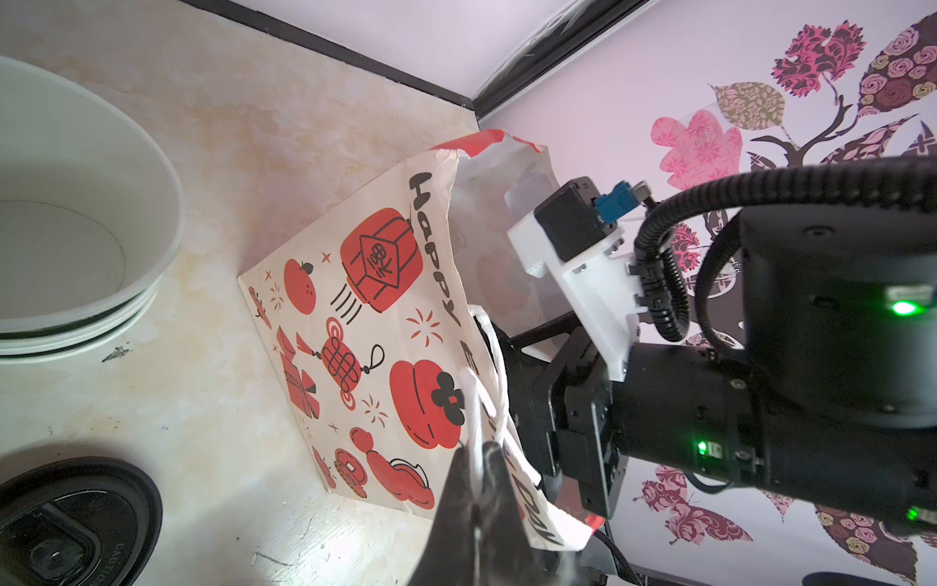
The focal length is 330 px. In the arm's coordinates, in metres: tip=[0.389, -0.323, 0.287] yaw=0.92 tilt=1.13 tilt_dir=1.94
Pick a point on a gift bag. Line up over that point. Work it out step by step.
Gift bag: at (356, 298)
Spot straight below the gripper: (212, 449)
Offset right in the picture ≈ 0.015 m
Offset up in the picture ≈ 0.081 m
Picture right, in the arm's axes = (cos(yaw), sin(yaw)) = (cos(0.92), sin(0.92)) = (0.606, 0.796)
Picture up, in the arm's axes = (-sin(yaw), cos(yaw)) = (-0.796, 0.606)
Move = offset right × picture right + offset up × picture up = 0.015 × (0.606, 0.796) + 0.081 × (-0.796, 0.606) = (-0.055, 0.061) m
New position = tip + move = (0.389, -0.323) + (-0.055, 0.061) = (0.334, -0.262) m
Length of the move = √((-0.055)² + 0.061²) = 0.082 m
Already lined up (within 0.02 m)? 0.082 ≥ 0.02, so no
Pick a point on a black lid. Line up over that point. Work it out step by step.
Black lid: at (83, 507)
Spot straight below the gripper: (212, 449)
Offset right in the picture ≈ -0.061 m
Offset up in the picture ≈ -0.025 m
Picture right, in the arm's axes = (cos(yaw), sin(yaw)) = (cos(0.92), sin(0.92)) = (0.606, 0.796)
Picture up, in the arm's axes = (-sin(yaw), cos(yaw)) = (-0.796, 0.606)
Move = offset right × picture right + offset up × picture up = -0.061 × (0.606, 0.796) + (-0.025) × (-0.796, 0.606) = (-0.017, -0.064) m
New position = tip + move = (0.389, -0.323) + (-0.017, -0.064) = (0.372, -0.387) m
Length of the move = √((-0.017)² + (-0.064)²) = 0.066 m
Already lined up (within 0.02 m)? 0.066 ≥ 0.02, so no
